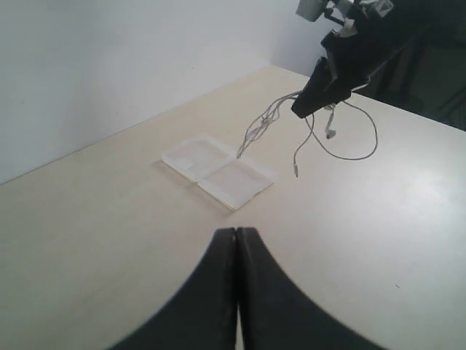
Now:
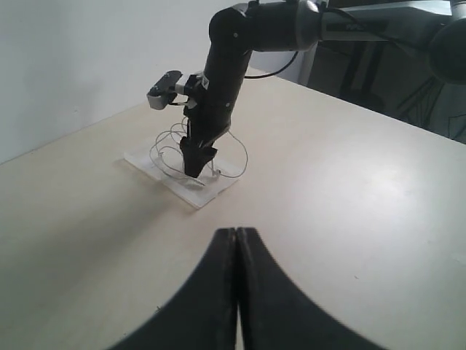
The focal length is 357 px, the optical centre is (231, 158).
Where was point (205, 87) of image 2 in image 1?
moved
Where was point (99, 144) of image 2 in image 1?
[138, 146]
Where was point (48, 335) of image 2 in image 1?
[91, 329]
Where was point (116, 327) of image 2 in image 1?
hidden
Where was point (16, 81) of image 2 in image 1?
[63, 85]
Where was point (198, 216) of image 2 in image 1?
[234, 218]
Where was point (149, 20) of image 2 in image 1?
[187, 25]
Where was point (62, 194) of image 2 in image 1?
[105, 193]
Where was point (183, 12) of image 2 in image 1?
[219, 15]
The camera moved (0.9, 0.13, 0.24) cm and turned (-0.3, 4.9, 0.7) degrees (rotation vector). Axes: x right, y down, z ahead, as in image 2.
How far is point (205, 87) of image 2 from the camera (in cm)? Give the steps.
Match in image 1: it moved, so can't triangulate
Depth ≈ 50.2 cm
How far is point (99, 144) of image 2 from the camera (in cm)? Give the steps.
Match in image 1: (138, 146)
Lens distortion: small
With the camera's turn undone = (138, 146) rotated by (0.3, -4.9, -0.7) degrees = (104, 145)
Shift in x = 104 - 99 = 5 px, too small to triangulate
Depth ≈ 67.4 cm
